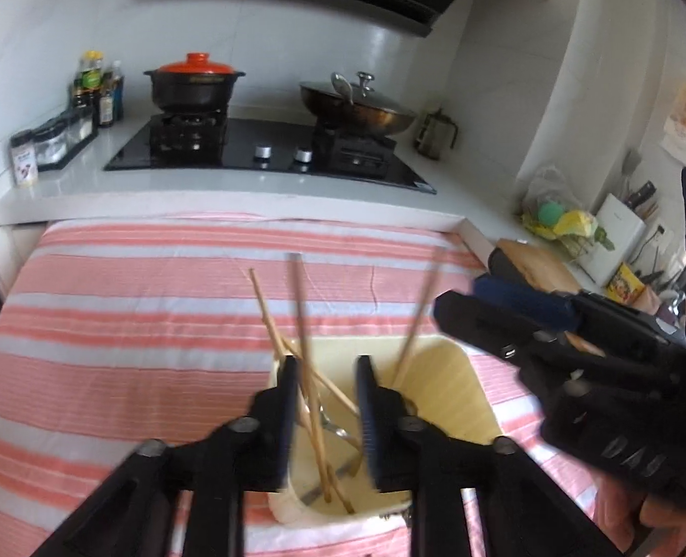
can see the striped cloth - true
